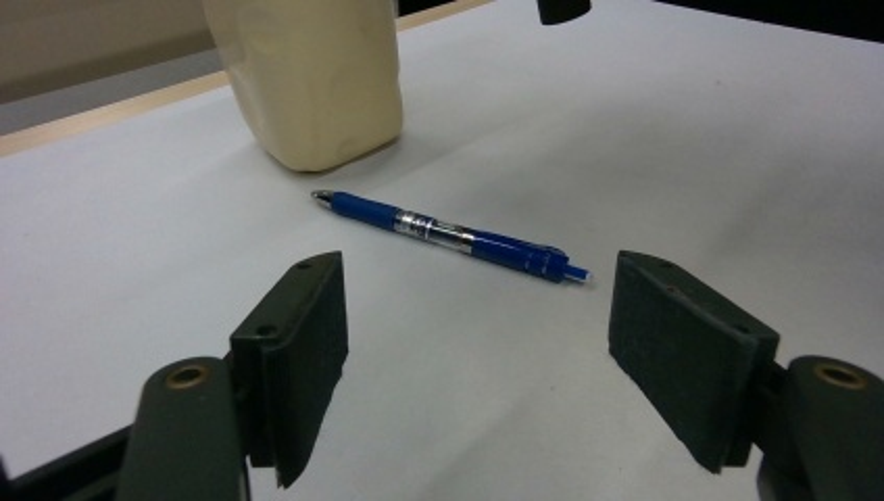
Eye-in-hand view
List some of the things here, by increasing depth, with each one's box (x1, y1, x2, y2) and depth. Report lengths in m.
- black object: [0, 253, 348, 501], 0.067 m
- black object: [609, 250, 884, 501], 0.089 m
- blue pen: [313, 190, 590, 282], 0.198 m
- cream plastic container: [202, 0, 402, 171], 0.229 m

